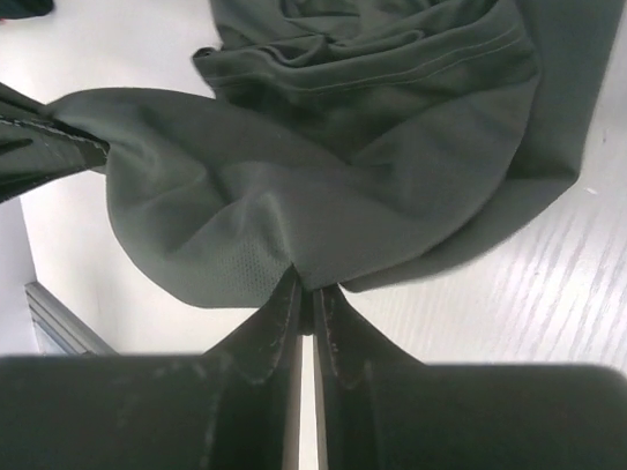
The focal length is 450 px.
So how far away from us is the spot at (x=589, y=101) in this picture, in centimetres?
19.2 centimetres
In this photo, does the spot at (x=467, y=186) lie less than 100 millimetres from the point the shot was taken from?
no
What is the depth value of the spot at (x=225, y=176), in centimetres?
21.1 centimetres
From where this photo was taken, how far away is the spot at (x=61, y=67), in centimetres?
45.5 centimetres
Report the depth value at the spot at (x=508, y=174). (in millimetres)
211 millimetres
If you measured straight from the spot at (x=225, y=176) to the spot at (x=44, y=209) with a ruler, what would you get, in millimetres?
505 millimetres
